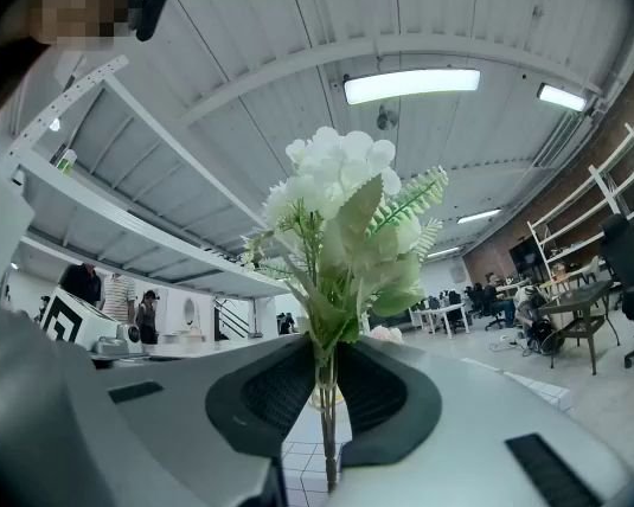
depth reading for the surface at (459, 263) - 4.64 m
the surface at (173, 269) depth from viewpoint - 0.90 m
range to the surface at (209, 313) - 3.49 m
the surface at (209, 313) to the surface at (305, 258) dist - 4.31 m
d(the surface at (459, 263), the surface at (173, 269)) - 6.45 m
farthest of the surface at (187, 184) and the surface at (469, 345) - the surface at (469, 345)
